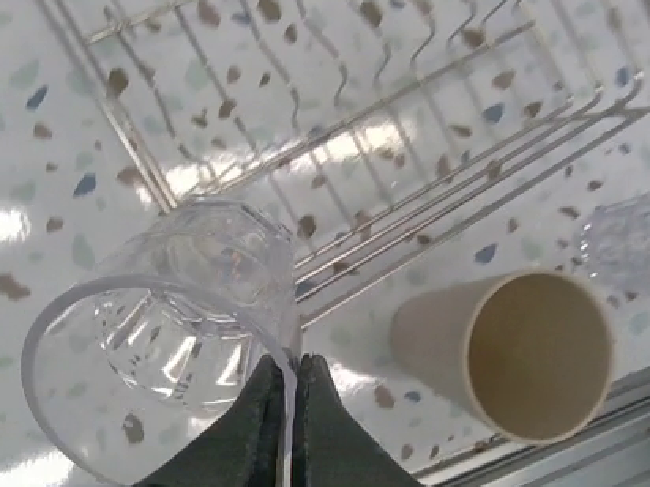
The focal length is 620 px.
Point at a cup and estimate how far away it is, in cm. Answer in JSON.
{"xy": [516, 344], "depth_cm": 37.3}
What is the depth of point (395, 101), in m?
0.424
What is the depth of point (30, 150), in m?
0.359
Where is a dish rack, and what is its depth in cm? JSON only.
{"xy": [365, 59], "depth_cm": 41.9}
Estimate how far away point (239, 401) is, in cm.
11.1
